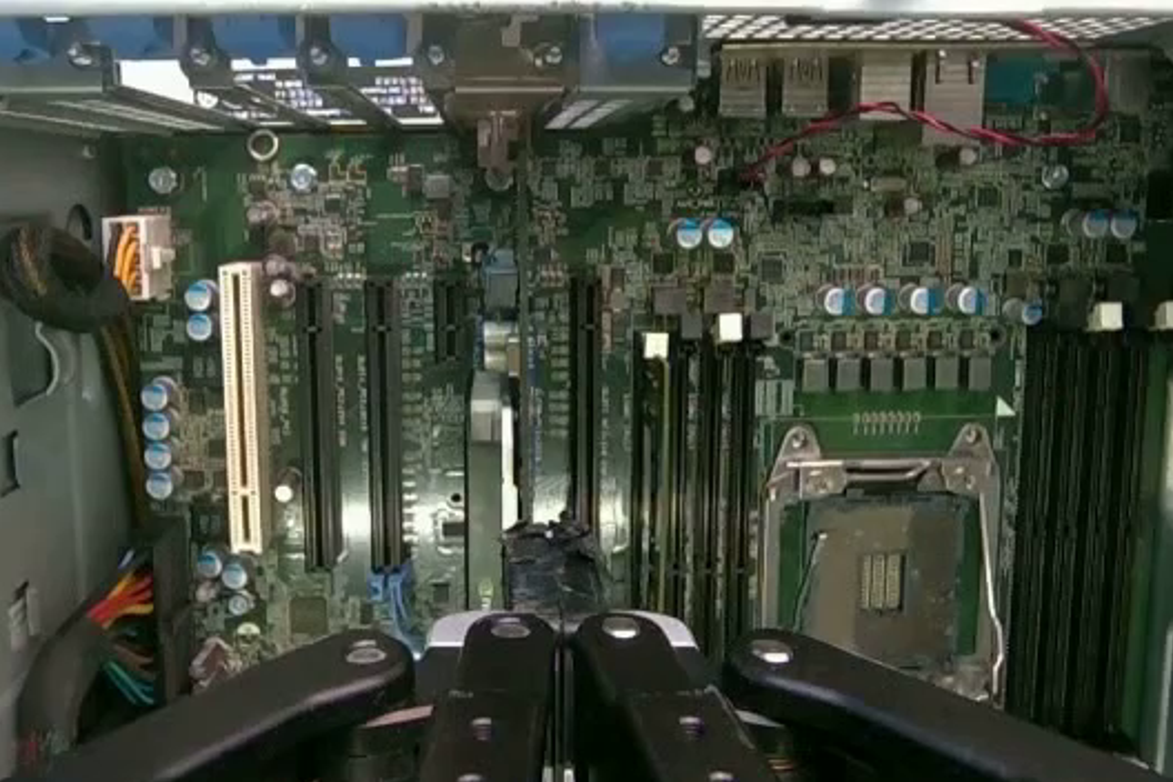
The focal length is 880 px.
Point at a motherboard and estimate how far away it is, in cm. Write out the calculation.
Position in the image: (727, 369)
Opposite edges: (143, 362), (1047, 380)
Apparent size = sqrt((1047 - 143)^2 + (380 - 362)^2) = 904 px
Physical size: about 27.9 cm
Distance = focal length * physical size / apparent size = 880 * 27.9 / 904 = 27.2 cm
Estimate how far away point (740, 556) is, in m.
0.275
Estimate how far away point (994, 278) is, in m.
0.269
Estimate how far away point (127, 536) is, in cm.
27.0
